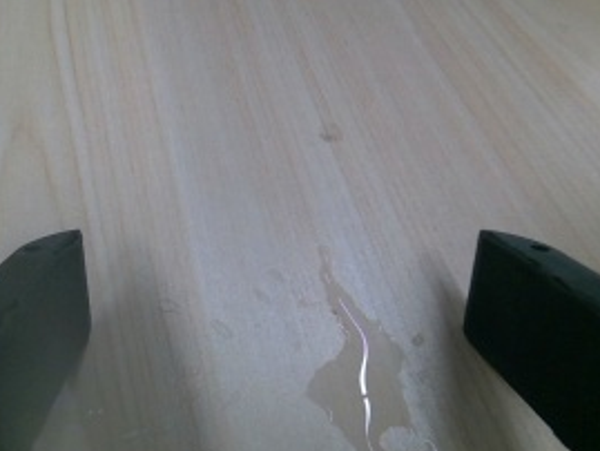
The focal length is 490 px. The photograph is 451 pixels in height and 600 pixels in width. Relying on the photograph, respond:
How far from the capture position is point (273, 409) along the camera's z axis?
9.4 cm

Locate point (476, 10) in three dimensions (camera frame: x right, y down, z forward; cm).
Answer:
(5.5, -6.8, 16.1)

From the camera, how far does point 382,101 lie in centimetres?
13.8

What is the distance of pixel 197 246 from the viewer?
10.9cm

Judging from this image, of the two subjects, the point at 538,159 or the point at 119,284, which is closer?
the point at 119,284

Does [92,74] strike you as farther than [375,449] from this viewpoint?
Yes

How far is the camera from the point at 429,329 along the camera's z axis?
0.11 meters

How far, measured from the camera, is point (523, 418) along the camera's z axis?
0.10 meters

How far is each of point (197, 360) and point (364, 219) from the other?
0.166 feet

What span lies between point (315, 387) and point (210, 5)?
120 mm

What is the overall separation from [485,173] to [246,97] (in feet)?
0.21

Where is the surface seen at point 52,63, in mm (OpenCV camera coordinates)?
(-72, -47, 133)

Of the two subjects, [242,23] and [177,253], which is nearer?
[177,253]

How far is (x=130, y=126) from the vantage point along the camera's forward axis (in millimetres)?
124

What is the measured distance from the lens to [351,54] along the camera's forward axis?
14.6 centimetres

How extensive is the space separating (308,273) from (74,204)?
5.8 cm

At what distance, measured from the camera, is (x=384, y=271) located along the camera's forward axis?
11.2 cm
